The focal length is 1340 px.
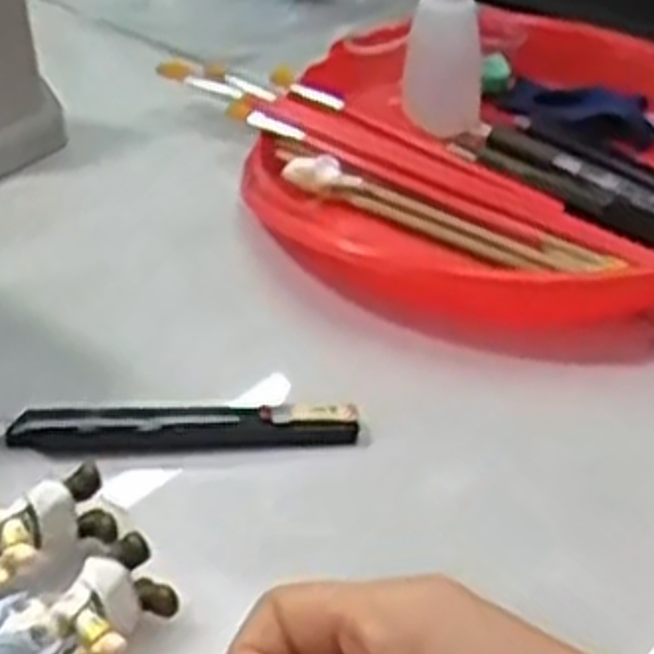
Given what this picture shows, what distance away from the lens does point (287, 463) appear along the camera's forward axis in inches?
18.06

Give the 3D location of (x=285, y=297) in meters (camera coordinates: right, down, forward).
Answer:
(-0.017, -0.012, 0.540)

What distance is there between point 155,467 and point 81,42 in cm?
37.9

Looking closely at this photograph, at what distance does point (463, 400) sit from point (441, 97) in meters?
0.207

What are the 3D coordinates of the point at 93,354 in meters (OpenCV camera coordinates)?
(-0.090, 0.011, 0.510)

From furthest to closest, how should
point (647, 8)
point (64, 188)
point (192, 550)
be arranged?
point (647, 8)
point (64, 188)
point (192, 550)

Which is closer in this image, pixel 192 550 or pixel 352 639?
pixel 352 639

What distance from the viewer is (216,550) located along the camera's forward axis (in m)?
0.429

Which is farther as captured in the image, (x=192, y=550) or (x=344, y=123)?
(x=344, y=123)

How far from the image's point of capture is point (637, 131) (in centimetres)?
65.1

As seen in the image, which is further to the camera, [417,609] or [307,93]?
[307,93]

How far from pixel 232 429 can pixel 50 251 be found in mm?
151

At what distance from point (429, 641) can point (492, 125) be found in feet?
1.289

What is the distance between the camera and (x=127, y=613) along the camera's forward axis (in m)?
0.380

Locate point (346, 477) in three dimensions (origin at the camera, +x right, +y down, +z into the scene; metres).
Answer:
(0.007, 0.051, 0.459)

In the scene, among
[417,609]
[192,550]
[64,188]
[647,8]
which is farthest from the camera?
[647,8]

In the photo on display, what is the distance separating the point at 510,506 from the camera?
1.500ft

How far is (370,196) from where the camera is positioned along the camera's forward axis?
586 millimetres

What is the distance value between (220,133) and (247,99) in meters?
0.024

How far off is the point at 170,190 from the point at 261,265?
7.7 cm

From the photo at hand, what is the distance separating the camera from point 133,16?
75.9 centimetres

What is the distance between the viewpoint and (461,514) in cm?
45.4

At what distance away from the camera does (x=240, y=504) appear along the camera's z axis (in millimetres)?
443
